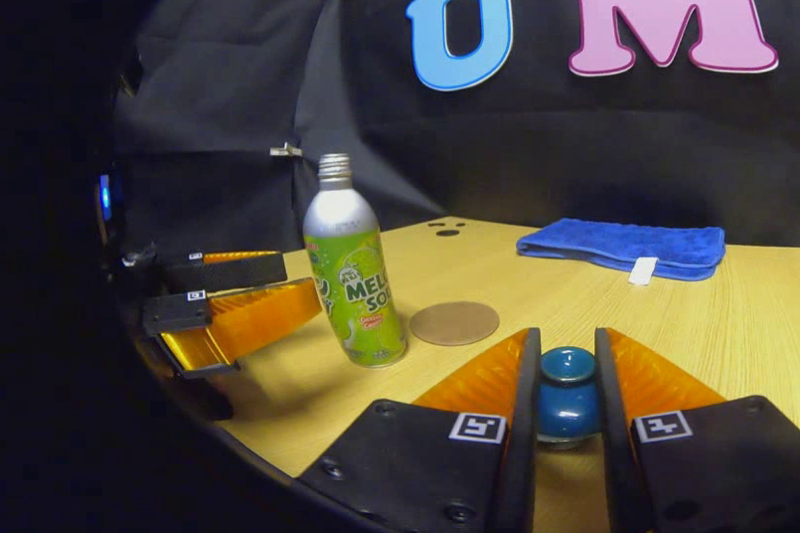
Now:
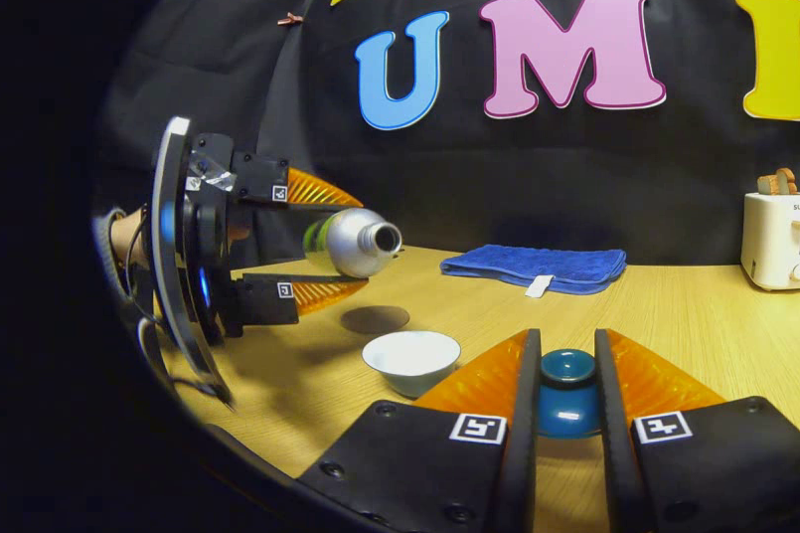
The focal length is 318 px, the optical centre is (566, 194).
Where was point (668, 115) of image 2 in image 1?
[778, 84]
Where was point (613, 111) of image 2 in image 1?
[721, 74]
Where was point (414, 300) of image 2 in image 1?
[494, 288]
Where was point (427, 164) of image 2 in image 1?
[498, 128]
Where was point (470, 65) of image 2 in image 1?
[548, 19]
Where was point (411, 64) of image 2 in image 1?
[477, 18]
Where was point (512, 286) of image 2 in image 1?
[608, 270]
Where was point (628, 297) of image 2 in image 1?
[742, 283]
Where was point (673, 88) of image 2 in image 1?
[783, 54]
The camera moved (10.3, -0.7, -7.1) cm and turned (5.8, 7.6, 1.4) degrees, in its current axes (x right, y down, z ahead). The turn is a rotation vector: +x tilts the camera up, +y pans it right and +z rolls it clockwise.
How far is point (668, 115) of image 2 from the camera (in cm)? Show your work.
Match in image 1: (778, 84)
Lens distortion: too large to triangulate
Estimated depth ≈ 55.8 cm
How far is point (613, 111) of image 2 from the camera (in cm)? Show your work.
Match in image 1: (721, 74)
Lens distortion: too large to triangulate
Estimated depth ≈ 59.2 cm
